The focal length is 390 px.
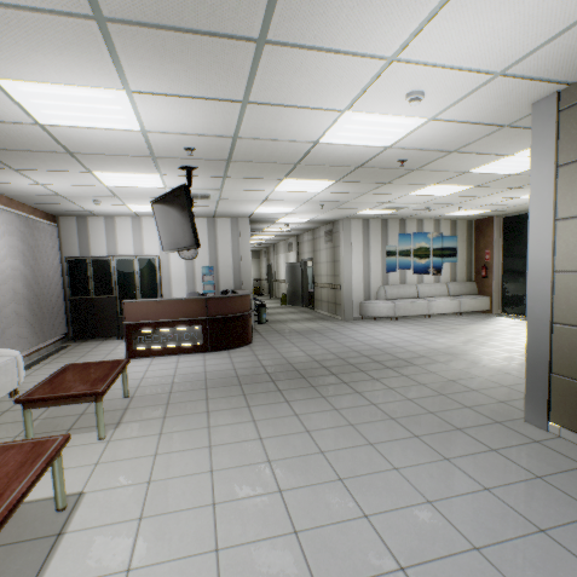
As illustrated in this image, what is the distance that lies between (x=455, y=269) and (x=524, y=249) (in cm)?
236

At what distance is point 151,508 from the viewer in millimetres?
2837

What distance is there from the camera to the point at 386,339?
9.02 metres

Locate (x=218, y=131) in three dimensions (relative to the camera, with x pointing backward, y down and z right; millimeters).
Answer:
(-4534, -1756, -768)

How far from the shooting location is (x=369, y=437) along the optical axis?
380 cm

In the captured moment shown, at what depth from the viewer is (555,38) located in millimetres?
2732

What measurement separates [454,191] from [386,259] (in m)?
4.68

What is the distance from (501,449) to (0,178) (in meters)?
7.92

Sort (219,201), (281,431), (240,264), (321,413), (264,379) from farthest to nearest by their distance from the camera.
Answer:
1. (240,264)
2. (219,201)
3. (264,379)
4. (321,413)
5. (281,431)

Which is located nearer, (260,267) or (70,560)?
(70,560)

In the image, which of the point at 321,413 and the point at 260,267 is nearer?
the point at 321,413

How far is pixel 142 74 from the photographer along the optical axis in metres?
3.26

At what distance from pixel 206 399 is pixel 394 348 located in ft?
14.0

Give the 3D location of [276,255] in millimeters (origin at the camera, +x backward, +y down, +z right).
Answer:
(-23466, -1889, -631)

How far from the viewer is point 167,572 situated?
220cm

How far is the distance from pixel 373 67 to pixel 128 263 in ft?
29.5

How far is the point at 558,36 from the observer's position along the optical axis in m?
2.71

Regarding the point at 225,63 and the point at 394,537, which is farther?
the point at 225,63

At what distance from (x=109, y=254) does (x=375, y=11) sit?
33.3ft

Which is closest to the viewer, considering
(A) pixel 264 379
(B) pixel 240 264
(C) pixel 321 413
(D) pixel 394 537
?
(D) pixel 394 537

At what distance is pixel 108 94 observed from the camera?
3.63 m

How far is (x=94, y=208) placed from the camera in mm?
9607

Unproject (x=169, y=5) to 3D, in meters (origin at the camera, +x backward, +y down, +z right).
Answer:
(-2.45, -1.67, -0.69)
